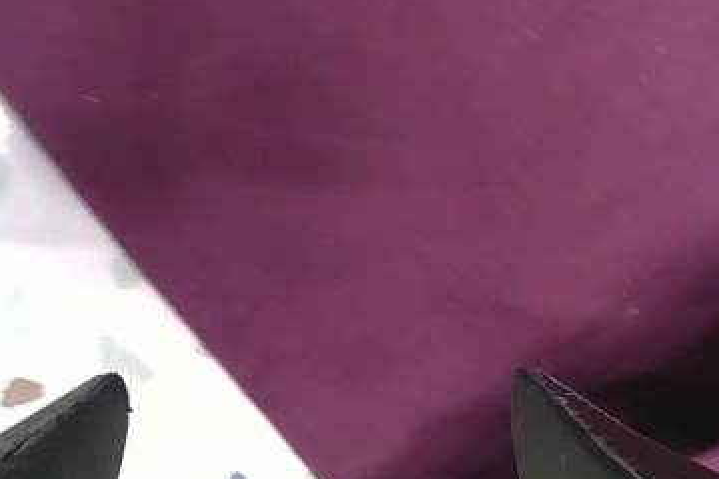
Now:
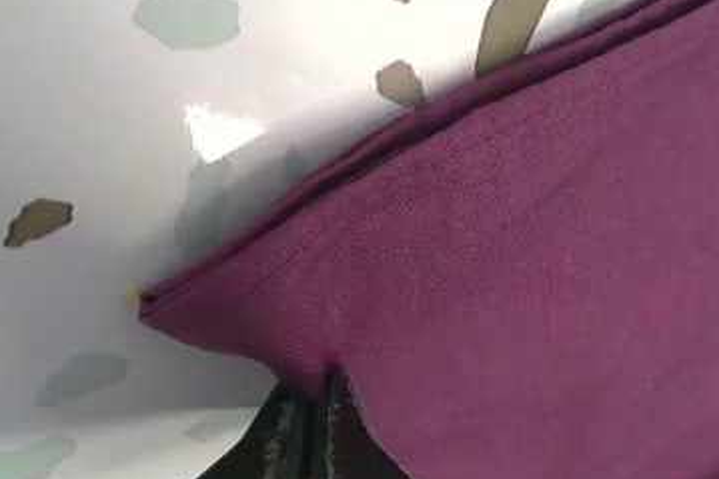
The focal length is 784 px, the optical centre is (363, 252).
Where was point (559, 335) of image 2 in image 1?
out of view
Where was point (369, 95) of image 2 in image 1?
out of view
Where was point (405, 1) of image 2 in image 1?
out of view
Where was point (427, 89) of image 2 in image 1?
out of view
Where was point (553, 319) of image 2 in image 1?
out of view
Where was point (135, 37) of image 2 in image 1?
out of view
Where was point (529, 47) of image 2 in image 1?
out of view
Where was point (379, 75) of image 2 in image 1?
out of view
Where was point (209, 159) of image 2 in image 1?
out of view
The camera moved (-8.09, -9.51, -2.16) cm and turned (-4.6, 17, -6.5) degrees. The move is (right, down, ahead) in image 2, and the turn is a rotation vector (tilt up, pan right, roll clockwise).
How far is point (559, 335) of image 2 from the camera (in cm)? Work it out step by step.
In image 1: out of view, so can't triangulate
Estimated depth ≈ 17.5 cm
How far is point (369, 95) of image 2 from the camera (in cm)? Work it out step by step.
In image 1: out of view, so can't triangulate
Estimated depth ≈ 12.1 cm
